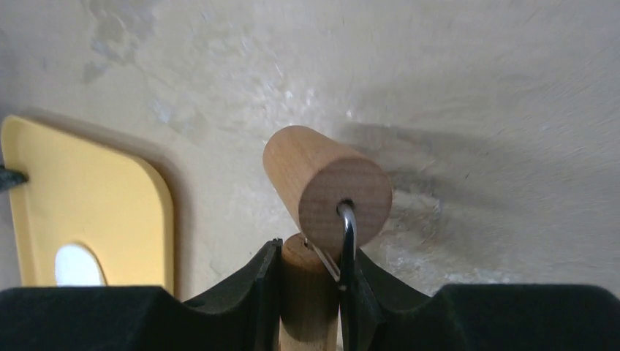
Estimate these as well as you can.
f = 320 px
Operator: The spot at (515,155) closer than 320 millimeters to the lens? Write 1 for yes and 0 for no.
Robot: 1
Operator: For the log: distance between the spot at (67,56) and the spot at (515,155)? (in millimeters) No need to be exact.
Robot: 313 millimeters.
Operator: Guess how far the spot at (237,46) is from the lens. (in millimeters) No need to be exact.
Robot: 177 millimeters.
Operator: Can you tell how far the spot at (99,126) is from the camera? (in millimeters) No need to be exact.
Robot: 248 millimeters.
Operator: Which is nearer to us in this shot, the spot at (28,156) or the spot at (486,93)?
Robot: The spot at (486,93).
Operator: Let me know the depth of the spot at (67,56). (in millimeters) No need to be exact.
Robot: 246 millimeters.
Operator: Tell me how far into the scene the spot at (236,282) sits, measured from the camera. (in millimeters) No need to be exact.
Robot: 85 millimeters.
